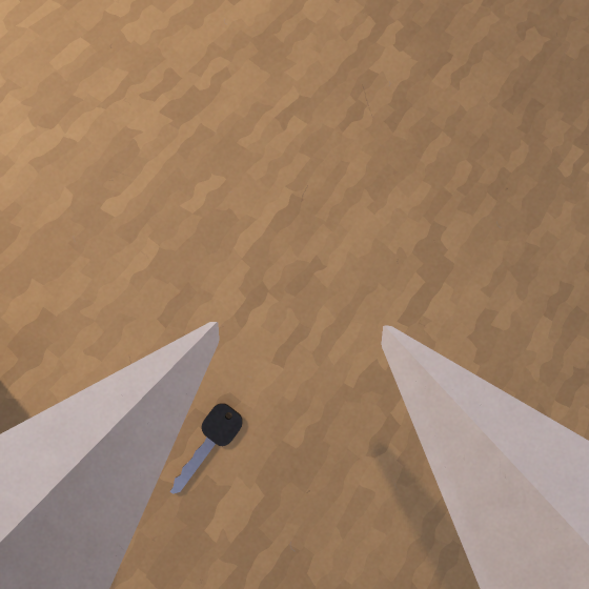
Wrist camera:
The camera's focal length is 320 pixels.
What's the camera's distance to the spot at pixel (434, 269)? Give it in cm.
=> The camera is 21.4 cm from the spot at pixel (434, 269).
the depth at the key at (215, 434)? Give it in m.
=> It's 0.180 m away.
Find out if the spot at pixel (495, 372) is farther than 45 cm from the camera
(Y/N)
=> N
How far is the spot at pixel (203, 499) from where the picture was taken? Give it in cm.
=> 17.7 cm.
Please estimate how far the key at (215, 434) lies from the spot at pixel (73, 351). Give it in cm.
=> Roughly 9.5 cm.
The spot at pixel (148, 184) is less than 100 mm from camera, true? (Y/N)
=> N
